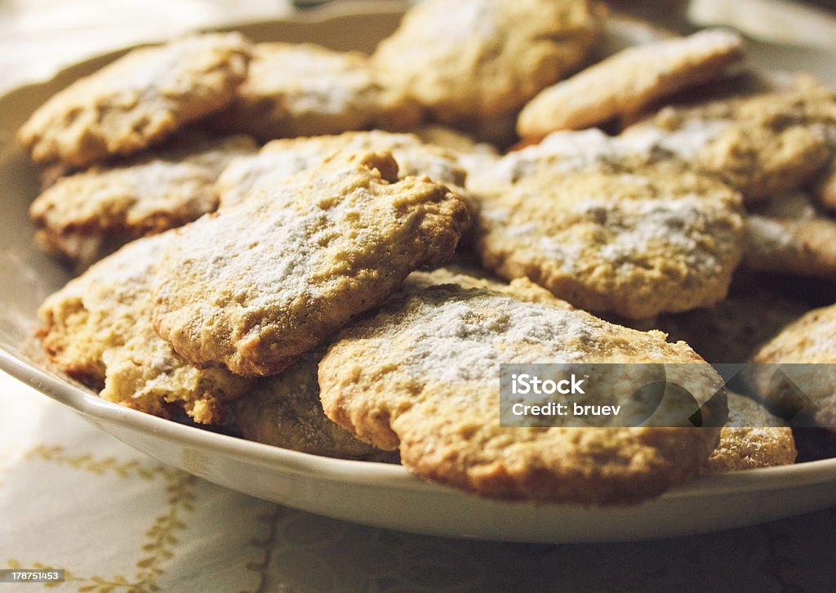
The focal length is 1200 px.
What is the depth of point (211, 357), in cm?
26.9
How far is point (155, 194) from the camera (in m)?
0.33
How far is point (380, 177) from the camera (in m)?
0.29
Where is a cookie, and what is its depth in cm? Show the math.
Position in the image: (456, 398)
Endpoints: (326, 354), (707, 452)
Size in the image = √((707 - 326)² + (452 - 354)²) = 393 px
Real size ≈ 8.0 cm
Depth = focal length · real size / size in the image = 1200 · 8.0 / 393 = 24.4 cm
